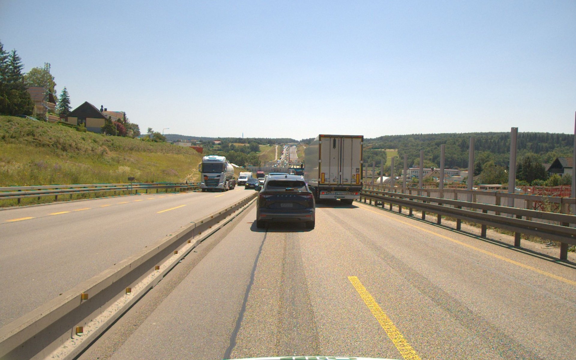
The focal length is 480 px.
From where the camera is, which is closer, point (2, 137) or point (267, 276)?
point (267, 276)

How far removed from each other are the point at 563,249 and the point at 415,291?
21.7ft

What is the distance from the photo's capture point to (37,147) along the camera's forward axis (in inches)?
2816

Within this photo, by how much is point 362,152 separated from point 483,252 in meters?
17.6

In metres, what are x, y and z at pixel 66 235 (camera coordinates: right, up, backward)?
(-5.94, -1.47, -12.71)

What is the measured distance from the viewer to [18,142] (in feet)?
230

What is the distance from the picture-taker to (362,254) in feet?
32.9

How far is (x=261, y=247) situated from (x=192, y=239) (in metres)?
1.54

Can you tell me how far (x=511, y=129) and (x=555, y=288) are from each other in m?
16.8

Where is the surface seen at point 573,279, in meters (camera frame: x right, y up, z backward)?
(4.46, -1.56, -7.70)

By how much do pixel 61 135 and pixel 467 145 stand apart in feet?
230

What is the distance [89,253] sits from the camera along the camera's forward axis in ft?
32.1

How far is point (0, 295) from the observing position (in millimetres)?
6310

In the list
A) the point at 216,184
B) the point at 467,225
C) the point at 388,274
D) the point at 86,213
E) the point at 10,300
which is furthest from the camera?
the point at 216,184

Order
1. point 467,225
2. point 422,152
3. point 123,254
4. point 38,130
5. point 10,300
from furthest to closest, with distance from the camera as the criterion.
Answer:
point 38,130, point 422,152, point 467,225, point 123,254, point 10,300

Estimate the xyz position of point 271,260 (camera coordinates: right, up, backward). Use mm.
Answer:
(-385, -1471, -8982)

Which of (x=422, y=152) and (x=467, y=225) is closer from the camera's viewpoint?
(x=467, y=225)

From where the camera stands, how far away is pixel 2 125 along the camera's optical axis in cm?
7168

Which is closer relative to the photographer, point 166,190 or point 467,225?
point 467,225

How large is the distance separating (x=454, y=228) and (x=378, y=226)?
2472mm

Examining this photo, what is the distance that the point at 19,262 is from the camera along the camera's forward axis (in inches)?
343

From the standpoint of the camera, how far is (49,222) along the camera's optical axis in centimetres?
1629

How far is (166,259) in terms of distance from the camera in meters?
7.90
